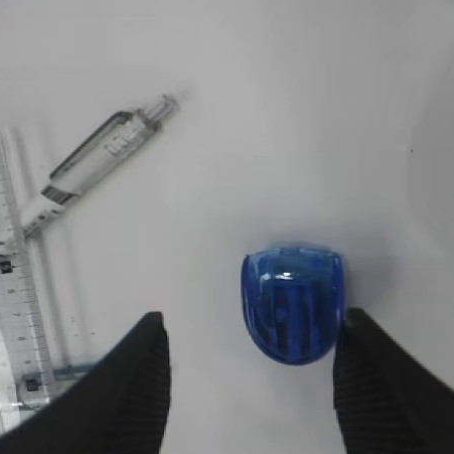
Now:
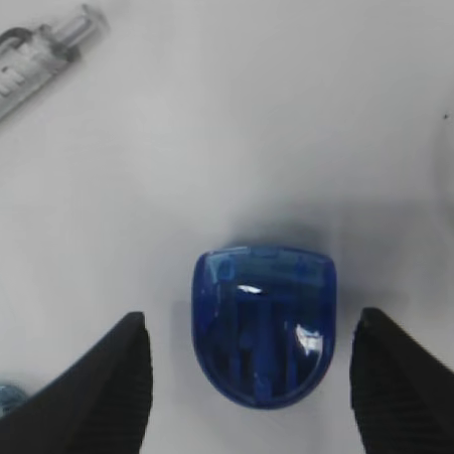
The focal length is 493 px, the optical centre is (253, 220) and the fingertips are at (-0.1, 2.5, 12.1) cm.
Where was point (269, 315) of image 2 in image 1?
[296, 295]
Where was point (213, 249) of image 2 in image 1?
[256, 250]
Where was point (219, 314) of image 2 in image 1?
[261, 297]
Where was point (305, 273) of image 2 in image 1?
[320, 265]
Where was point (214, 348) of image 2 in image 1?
[258, 322]
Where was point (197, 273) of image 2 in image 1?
[244, 268]
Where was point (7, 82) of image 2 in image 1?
[116, 146]
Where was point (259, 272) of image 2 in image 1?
[288, 265]
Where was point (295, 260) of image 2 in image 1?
[312, 256]
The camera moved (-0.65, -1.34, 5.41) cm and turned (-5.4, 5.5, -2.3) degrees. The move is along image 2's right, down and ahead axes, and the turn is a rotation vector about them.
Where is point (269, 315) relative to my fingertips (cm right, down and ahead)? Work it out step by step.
In image 1: (296, 295)
Lens distortion: small
With the camera's turn undone = (296, 295) rotated by (5.4, -5.5, 2.3) degrees = (246, 248)
Shift in y = 248 - 315 = -67 px
Pixels from centre = 248 - 220 = 28 px
Depth = (focal length · move down - pixels from centre · move ahead) / shift = (493 · (-1.34) - 28 · 5.41) / (-67) = (-660.62 - 151.48) / (-67) = -812.1 / (-67) = 12.1 cm
Right of the camera = (x - centre x) · depth / focal length = (269 - 253) · 12.1 / 493 = 0.4 cm
Down from the camera = (y - centre y) · depth / focal length = (315 - 220) · 12.1 / 493 = 2.3 cm
Offset = (right, down, depth) - fingertips = (0.4, 2.3, 12.1) - (-0.1, 2.5, 12.1) = (0.5, -0.2, 0.0) cm
If I closed now, would that point be between the fingertips? yes
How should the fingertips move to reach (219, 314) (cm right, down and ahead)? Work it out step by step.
In image 1: (261, 297)
Lens distortion: small
With the camera's turn undone = (261, 297) rotated by (5.4, -5.5, 2.3) degrees = (212, 249)
Shift in y = 249 - 314 = -65 px
Pixels from centre = 249 - 220 = 29 px
Depth = (focal length · move down - pixels from centre · move ahead) / shift = (493 · (-1.34) - 29 · 5.41) / (-65) = (-660.62 - 156.89) / (-65) = -817.51 / (-65) = 12.6 cm
Right of the camera = (x - centre x) · depth / focal length = (219 - 253) · 12.6 / 493 = -0.9 cm
Down from the camera = (y - centre y) · depth / focal length = (314 - 220) · 12.6 / 493 = 2.4 cm
Offset = (right, down, depth) - fingertips = (-0.9, 2.4, 12.6) - (-0.1, 2.5, 12.1) = (-0.8, -0.1, 0.5) cm
If I closed now, would that point be between the fingertips? maybe
